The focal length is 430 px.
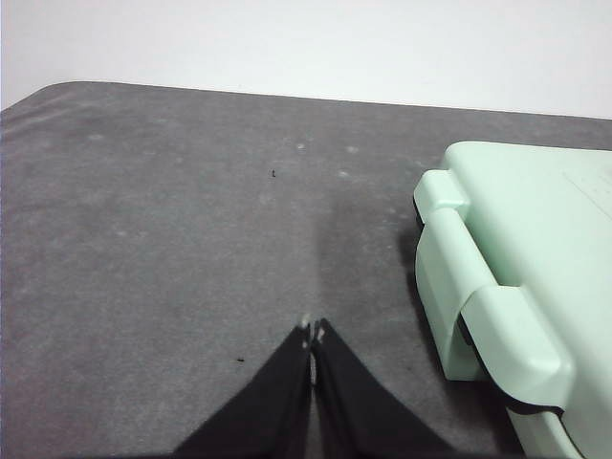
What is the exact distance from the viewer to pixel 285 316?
0.942 ft

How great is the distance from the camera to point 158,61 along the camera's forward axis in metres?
0.655

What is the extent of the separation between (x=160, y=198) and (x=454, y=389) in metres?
0.292

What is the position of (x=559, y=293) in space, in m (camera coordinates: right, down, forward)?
(0.107, 0.027, 0.190)

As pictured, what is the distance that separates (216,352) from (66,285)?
0.120 m

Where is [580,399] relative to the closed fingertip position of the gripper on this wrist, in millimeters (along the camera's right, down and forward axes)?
(99, 34, 39)

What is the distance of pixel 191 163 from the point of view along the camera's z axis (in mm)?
463

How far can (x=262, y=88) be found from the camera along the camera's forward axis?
68.2 cm

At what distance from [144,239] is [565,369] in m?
0.294

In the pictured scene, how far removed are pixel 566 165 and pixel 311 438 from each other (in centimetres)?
24.9

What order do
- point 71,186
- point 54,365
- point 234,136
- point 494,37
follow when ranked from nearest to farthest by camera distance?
1. point 54,365
2. point 71,186
3. point 234,136
4. point 494,37

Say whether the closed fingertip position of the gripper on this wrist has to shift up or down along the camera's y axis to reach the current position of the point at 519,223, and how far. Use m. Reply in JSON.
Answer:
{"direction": "up", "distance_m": 0.033}

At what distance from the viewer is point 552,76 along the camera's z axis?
2.248 ft

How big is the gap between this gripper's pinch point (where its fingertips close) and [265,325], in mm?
162

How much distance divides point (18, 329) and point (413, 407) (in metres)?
0.235

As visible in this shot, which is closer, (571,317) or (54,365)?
(571,317)

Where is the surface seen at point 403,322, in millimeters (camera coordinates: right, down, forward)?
(60, 62, 290)

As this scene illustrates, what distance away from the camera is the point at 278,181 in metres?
0.443

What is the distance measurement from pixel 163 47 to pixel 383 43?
326mm

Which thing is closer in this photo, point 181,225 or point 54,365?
point 54,365

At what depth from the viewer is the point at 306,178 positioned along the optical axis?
0.454m

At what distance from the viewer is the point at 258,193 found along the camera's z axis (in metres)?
0.419

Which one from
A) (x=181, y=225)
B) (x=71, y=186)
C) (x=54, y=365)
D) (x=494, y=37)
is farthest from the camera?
(x=494, y=37)

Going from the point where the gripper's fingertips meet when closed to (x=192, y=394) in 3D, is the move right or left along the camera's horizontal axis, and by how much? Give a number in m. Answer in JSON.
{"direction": "left", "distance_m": 0.066}

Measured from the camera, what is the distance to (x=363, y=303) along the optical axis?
30.3 cm

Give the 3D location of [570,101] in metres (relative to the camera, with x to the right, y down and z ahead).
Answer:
(0.417, -0.208, 0.709)

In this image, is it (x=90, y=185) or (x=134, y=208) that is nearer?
(x=134, y=208)
